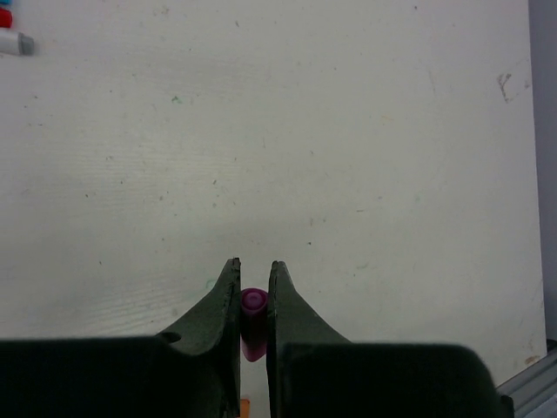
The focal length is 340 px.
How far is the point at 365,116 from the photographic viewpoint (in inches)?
14.19

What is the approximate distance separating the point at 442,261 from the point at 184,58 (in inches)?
14.49

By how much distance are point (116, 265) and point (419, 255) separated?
0.32 meters

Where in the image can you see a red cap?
(4,17)

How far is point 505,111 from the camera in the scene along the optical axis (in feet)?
1.66

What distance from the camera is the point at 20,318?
8.28 inches

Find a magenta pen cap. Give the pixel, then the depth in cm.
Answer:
(253,312), 11.8 cm

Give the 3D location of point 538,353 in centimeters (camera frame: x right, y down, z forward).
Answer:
(41.6, 23.1, 54.9)

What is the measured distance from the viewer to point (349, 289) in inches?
13.61

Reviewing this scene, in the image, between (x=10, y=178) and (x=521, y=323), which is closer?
(x=10, y=178)

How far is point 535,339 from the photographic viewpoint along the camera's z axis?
0.55 metres

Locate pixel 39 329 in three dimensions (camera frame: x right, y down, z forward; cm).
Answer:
(-15.7, 7.5, 21.5)

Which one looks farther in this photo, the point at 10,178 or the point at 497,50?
the point at 497,50

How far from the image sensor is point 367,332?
35.8cm

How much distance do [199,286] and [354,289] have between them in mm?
163

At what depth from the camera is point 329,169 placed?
0.34m

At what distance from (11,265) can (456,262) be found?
18.00 inches

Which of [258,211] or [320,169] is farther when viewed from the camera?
[320,169]

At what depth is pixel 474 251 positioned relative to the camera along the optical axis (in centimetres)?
46.0
